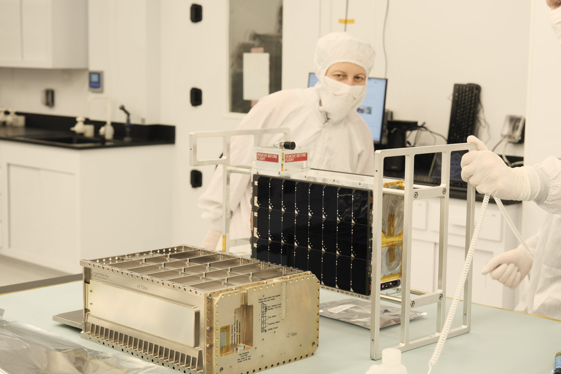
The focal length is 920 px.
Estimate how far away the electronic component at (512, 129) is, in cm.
429.7
